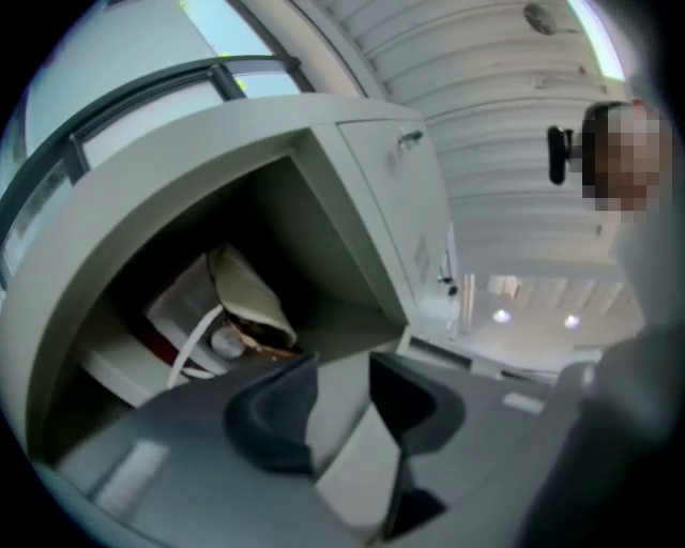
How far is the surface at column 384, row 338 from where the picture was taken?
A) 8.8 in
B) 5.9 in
A) 8.8 in
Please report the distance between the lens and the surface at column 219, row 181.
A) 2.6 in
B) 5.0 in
A) 2.6 in
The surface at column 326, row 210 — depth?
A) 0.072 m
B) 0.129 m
B) 0.129 m
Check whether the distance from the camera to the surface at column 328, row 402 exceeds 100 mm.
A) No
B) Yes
B) Yes
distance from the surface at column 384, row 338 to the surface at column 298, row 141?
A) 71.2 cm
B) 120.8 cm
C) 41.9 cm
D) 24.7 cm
D) 24.7 cm
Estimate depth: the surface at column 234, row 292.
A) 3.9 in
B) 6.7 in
B) 6.7 in
